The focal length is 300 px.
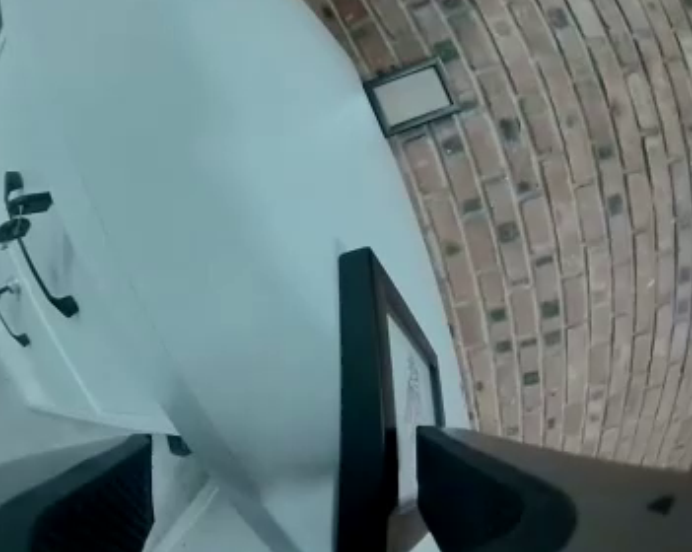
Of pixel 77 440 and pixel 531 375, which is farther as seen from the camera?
pixel 531 375

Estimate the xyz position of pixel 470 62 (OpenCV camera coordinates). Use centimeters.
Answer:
(24.2, -39.3, 48.6)

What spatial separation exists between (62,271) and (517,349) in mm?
808

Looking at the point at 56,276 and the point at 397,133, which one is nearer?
the point at 56,276

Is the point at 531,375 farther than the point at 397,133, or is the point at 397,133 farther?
the point at 531,375

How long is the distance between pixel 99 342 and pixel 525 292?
720 mm

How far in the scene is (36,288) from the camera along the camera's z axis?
16.4 cm

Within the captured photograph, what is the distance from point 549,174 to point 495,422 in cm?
62.9

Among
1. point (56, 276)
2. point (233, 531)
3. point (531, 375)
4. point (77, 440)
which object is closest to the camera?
point (56, 276)

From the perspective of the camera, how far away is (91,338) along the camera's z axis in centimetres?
15.8

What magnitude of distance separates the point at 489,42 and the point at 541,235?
37.9 centimetres

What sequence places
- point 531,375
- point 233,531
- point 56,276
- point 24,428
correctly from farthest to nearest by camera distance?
point 531,375 > point 233,531 > point 24,428 > point 56,276

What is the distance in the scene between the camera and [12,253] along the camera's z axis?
15.5cm

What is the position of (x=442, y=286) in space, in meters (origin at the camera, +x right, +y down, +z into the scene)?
(0.212, 0.023, 0.656)

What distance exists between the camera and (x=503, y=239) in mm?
592

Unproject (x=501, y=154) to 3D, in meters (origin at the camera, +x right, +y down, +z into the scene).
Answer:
(0.301, -0.229, 0.536)

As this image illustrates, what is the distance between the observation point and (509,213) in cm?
57.2

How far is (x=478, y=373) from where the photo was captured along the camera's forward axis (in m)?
0.712

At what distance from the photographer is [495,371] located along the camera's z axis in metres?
0.699

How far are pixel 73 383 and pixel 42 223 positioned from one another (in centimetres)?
16.3

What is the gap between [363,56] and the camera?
0.519 meters

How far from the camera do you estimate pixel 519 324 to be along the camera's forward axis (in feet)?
2.116

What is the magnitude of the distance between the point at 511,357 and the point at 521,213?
335 mm
